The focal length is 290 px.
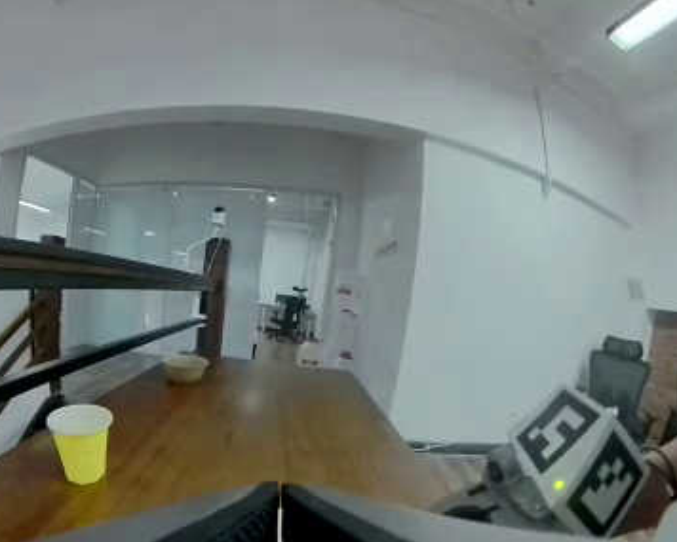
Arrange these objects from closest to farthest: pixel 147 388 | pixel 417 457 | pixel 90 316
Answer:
pixel 417 457
pixel 147 388
pixel 90 316

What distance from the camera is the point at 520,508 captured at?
0.144 m

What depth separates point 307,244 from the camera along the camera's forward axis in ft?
16.145

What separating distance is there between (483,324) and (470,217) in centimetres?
71.9

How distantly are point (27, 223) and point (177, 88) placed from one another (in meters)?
2.508

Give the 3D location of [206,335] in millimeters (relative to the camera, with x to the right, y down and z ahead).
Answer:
(-744, 348, 1478)

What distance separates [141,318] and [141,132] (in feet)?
7.949

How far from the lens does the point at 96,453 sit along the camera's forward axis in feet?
0.635

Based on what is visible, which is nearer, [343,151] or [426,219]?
[426,219]

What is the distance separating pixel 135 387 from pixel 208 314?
3.445 ft

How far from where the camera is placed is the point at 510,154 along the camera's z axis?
2.042 meters

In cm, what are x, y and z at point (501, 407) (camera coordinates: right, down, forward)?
(127.0, 95.0, 193.3)

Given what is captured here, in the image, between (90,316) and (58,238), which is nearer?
(58,238)

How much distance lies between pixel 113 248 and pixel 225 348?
219.2 centimetres

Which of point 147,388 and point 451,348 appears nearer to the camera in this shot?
point 147,388

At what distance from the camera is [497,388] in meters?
1.934

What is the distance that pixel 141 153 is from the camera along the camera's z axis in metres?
3.181

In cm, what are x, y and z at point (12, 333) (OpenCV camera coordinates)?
(-215.3, 27.7, 113.9)

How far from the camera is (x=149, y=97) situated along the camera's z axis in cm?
164.4

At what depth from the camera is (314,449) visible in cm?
39.0

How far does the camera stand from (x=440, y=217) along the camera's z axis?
1.939 m

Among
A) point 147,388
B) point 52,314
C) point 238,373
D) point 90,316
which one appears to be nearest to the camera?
point 147,388

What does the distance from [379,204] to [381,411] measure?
8.096 feet
